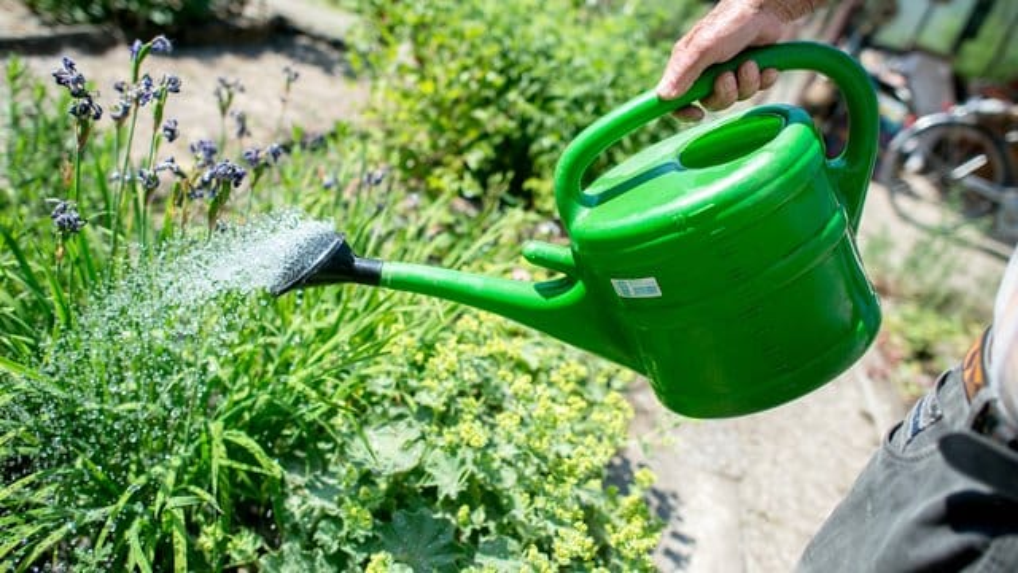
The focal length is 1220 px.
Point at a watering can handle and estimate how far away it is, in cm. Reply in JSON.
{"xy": [765, 58], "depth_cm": 130.0}
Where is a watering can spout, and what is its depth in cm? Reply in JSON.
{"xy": [473, 290], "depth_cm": 134.0}
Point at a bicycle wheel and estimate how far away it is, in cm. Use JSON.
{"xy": [945, 174], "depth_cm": 469.7}
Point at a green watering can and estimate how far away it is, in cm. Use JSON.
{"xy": [692, 249], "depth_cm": 121.0}
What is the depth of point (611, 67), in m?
2.65
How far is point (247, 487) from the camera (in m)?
1.61
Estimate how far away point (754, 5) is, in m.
1.28
